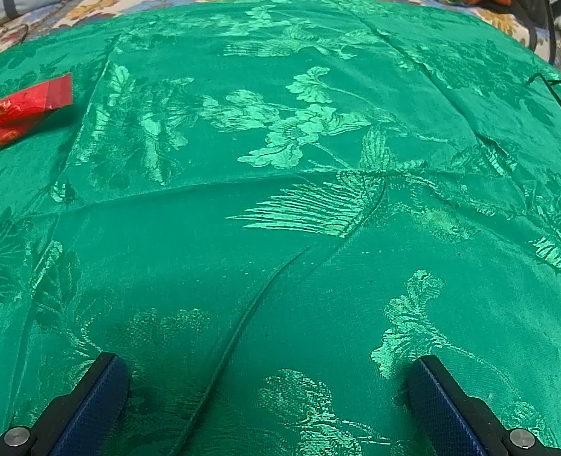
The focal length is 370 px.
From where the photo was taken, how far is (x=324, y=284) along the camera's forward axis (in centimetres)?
13.2

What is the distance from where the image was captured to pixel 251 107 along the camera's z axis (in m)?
0.210

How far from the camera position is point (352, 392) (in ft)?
0.350

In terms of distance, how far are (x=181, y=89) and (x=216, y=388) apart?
0.190 metres

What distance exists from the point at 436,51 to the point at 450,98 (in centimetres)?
9.9

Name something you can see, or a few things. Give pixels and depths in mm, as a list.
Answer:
- red packet (26, 114): 186 mm

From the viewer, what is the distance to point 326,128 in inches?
7.74

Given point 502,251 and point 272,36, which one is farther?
point 272,36

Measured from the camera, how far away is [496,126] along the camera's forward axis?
0.213m

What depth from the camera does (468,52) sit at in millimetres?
305

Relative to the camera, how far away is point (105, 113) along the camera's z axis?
0.690ft

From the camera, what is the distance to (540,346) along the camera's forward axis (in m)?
0.114

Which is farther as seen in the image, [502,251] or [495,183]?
[495,183]

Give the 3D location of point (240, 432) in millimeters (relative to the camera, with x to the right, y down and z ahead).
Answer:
(-11, 60, 97)

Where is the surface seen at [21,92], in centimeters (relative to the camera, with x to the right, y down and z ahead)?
(-16.5, -9.2, 18.8)

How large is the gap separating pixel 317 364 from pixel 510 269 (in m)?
0.095

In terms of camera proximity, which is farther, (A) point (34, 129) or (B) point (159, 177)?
(A) point (34, 129)

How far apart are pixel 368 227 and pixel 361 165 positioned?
3.9 cm
